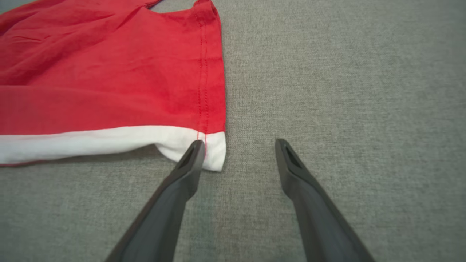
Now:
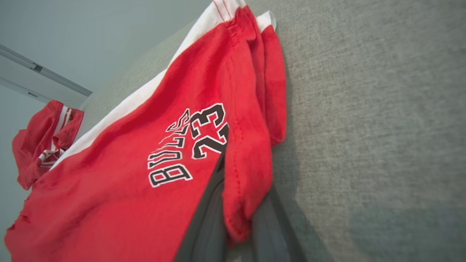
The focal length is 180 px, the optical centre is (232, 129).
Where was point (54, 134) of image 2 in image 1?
out of view
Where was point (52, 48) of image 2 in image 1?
out of view
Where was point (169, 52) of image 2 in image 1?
out of view
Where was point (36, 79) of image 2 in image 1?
out of view
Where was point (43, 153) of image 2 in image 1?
out of view
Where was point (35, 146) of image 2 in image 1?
out of view
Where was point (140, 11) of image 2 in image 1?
out of view
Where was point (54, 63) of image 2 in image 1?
out of view
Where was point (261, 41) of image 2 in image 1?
out of view
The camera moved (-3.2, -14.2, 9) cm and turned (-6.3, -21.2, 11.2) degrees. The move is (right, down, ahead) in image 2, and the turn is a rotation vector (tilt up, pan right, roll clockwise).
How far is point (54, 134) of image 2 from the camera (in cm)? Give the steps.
In image 1: out of view, so can't triangulate
Estimated depth ≈ 29.0 cm
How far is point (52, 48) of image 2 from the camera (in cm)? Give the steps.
In image 1: out of view, so can't triangulate
Estimated depth ≈ 57.0 cm
